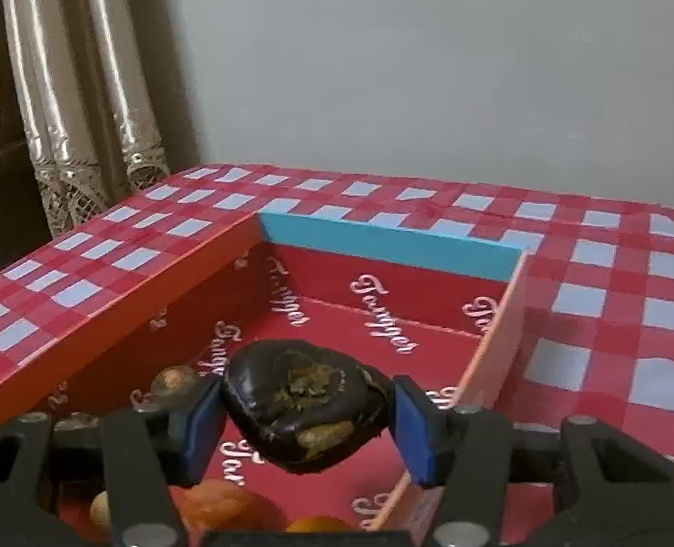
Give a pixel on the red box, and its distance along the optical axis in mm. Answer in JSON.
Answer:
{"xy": [393, 245], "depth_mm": 282}

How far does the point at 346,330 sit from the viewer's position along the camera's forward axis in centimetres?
30.1

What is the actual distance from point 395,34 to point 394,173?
0.153 meters

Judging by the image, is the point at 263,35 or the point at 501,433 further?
the point at 263,35

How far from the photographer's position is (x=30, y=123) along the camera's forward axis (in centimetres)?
63.3

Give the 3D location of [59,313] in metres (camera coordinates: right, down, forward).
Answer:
(-0.207, 0.031, 0.358)

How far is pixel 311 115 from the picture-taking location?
59.7cm

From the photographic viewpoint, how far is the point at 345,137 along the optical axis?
1.918ft

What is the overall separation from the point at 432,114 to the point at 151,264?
1.016ft

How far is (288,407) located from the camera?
0.123 meters

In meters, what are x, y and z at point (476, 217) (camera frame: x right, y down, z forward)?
(0.112, -0.045, 0.416)

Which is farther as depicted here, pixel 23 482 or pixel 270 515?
pixel 270 515

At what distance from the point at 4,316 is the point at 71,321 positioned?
7.6 cm

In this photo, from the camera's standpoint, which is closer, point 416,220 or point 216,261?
point 216,261

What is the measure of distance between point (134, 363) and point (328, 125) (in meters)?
0.410

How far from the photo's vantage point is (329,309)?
321 mm

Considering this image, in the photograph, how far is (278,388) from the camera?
0.413 feet

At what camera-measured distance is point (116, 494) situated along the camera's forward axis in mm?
64
